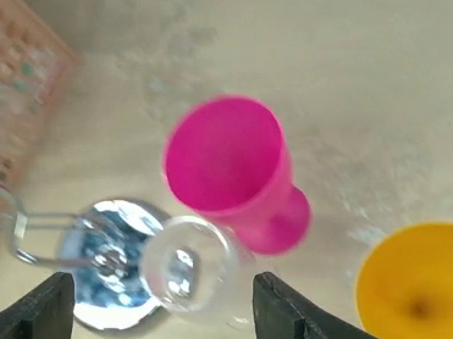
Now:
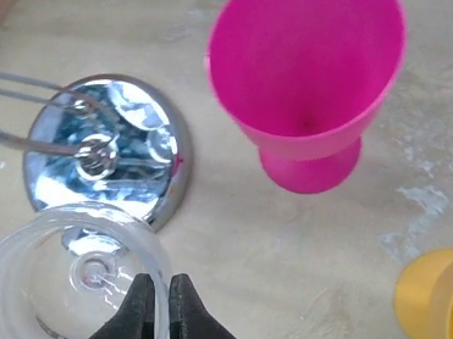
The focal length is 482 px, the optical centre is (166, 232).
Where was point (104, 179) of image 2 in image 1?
[121, 280]
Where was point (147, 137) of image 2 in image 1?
[146, 240]
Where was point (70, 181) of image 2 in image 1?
[95, 286]
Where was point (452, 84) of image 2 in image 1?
[363, 148]
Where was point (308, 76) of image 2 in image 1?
[244, 169]
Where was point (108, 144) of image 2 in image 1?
[118, 252]
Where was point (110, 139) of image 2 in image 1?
[119, 248]
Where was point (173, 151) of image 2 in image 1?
hidden
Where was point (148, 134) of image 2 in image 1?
[147, 237]
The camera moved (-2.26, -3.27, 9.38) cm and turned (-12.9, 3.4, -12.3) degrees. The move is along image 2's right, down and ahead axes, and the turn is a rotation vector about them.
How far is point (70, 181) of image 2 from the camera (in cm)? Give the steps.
In image 1: (95, 286)
Lens distortion: small
Corrected for the turn = (95, 286) rotated by (12.9, -3.4, 12.3) degrees = (67, 158)
Parallax in y = 158 − 181 = -23 px
Pixels from centre = 158 − 232 = -74 px
Depth = (focal length × move down − pixels from centre × move ahead) ÷ parallax = (482 × (-3.27) − (-74) × 9.38) ÷ (-23) = (-1576.14 − (-694.12)) ÷ (-23) = -882.02 ÷ (-23) = 38.3 cm
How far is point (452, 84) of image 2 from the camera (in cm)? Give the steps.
In image 1: (363, 148)
Lens distortion: small
Corrected for the turn = (363, 148) rotated by (12.9, -3.4, 12.3) degrees = (366, 78)
Parallax in x = 366 − 452 = -86 px
Pixels from centre = 366 − 166 = 200 px
Depth = (focal length × move right − pixels from centre × move ahead) ÷ parallax = (482 × (-2.26) − 200 × 9.38) ÷ (-86) = (-1089.32 − 1876) ÷ (-86) = -2965.32 ÷ (-86) = 34.5 cm
